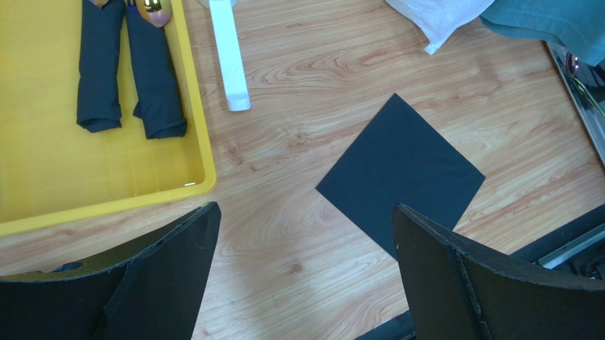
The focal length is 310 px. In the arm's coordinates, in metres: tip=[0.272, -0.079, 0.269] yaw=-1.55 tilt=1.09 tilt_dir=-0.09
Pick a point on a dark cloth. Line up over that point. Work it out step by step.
Dark cloth: at (158, 109)
Going straight down, the gripper lands at: (267, 228)
Error right in the image ≈ -0.137 m
Error up in the image ≈ 0.137 m
Image right, in the arm's axes = (cos(yaw), sin(yaw)) = (cos(-1.55), sin(-1.55)) = (0.021, -1.000)
Image up, in the arm's axes = (-sin(yaw), cos(yaw)) = (1.000, 0.021)
Move = error right · image right + error up · image up = -0.137 · (0.021, -1.000) + 0.137 · (1.000, 0.021) = (0.134, 0.140) m
Goal = tip + move = (0.272, -0.079) + (0.134, 0.140) = (0.406, 0.061) m
Length of the move = √(0.134² + 0.140²) = 0.194 m
Lined up already (within 0.02 m)? 0.194 ≥ 0.02, so no
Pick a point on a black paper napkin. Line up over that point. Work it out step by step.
Black paper napkin: at (99, 112)
Going straight down, the gripper lands at: (267, 228)
Error right in the image ≈ -0.198 m
Error up in the image ≈ 0.126 m
Image right, in the arm's axes = (cos(yaw), sin(yaw)) = (cos(-1.55), sin(-1.55)) = (0.021, -1.000)
Image up, in the arm's axes = (-sin(yaw), cos(yaw)) = (1.000, 0.021)
Move = error right · image right + error up · image up = -0.198 · (0.021, -1.000) + 0.126 · (1.000, 0.021) = (0.122, 0.201) m
Goal = tip + move = (0.272, -0.079) + (0.122, 0.201) = (0.394, 0.122) m
Length of the move = √(0.122² + 0.201²) = 0.235 m
Lined up already (within 0.02 m)? 0.235 ≥ 0.02, so no
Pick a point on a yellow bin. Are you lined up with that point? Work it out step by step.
Yellow bin: at (78, 174)
Going straight down, the gripper lands at: (267, 228)
Error right in the image ≈ -0.227 m
Error up in the image ≈ 0.060 m
Image right, in the arm's axes = (cos(yaw), sin(yaw)) = (cos(-1.55), sin(-1.55)) = (0.021, -1.000)
Image up, in the arm's axes = (-sin(yaw), cos(yaw)) = (1.000, 0.021)
Move = error right · image right + error up · image up = -0.227 · (0.021, -1.000) + 0.060 · (1.000, 0.021) = (0.055, 0.228) m
Goal = tip + move = (0.272, -0.079) + (0.055, 0.228) = (0.327, 0.149) m
Length of the move = √(0.055² + 0.228²) = 0.235 m
Lined up (within 0.02 m)? 0.235 ≥ 0.02, so no
